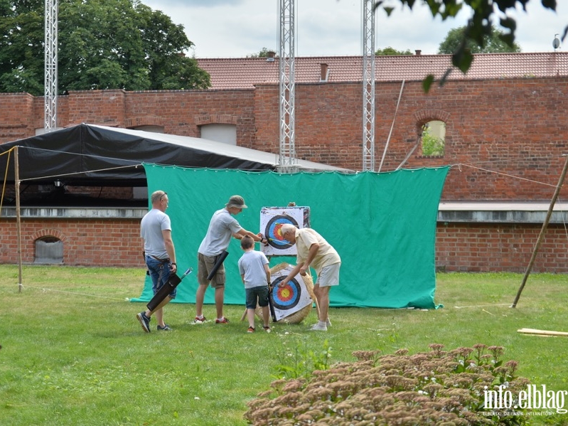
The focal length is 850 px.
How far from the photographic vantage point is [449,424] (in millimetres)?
4787

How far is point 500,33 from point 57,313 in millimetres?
10036

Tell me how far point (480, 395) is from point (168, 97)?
2686 cm

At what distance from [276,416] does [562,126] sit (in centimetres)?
2470

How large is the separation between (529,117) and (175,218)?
55.0 feet

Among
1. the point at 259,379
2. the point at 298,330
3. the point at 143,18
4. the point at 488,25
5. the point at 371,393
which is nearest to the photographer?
the point at 488,25

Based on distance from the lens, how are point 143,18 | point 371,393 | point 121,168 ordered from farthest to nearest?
1. point 143,18
2. point 121,168
3. point 371,393

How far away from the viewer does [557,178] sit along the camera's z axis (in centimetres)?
2748

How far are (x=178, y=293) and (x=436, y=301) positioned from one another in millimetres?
4291

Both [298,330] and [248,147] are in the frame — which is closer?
[298,330]

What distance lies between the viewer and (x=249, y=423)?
17.7ft

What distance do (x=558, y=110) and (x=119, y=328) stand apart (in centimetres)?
2035

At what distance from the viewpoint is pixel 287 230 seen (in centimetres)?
1113

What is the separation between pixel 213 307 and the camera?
1349 cm

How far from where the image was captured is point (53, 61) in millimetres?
27787

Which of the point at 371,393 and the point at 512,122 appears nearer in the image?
the point at 371,393

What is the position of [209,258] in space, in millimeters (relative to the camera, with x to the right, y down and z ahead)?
(-1027, 626, 11639)

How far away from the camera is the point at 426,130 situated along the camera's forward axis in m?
56.4

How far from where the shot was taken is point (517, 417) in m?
5.81

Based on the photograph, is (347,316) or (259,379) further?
(347,316)

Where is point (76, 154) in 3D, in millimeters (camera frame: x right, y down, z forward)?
(-4891, -1374, 19907)

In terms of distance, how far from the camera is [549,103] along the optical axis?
1082 inches

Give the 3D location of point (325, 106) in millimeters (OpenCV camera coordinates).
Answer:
(1406, -3638, 28906)
